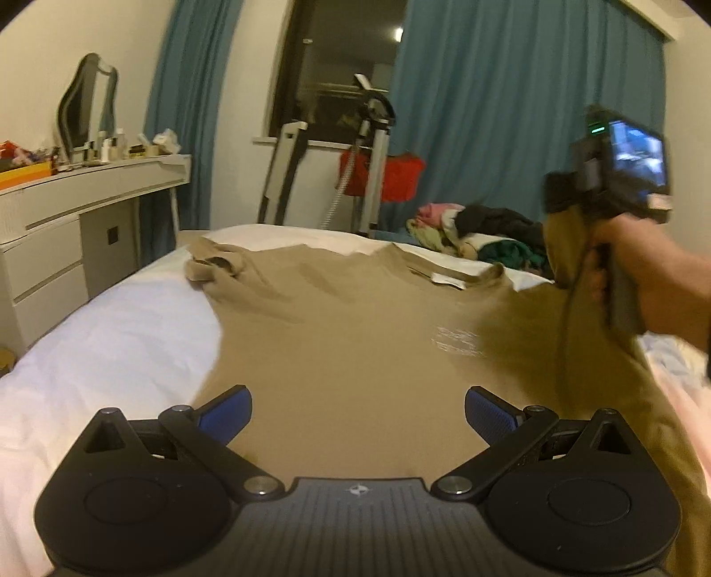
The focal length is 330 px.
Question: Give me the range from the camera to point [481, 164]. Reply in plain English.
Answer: Measured from the camera, point [481, 164] is 1.57 m away.

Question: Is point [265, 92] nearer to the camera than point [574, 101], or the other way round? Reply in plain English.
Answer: Of the two, point [574, 101] and point [265, 92], the one nearest the camera is point [574, 101].

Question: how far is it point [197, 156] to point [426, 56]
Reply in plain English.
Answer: The real-world distance between point [197, 156] and point [426, 56] is approximately 1.43 m.

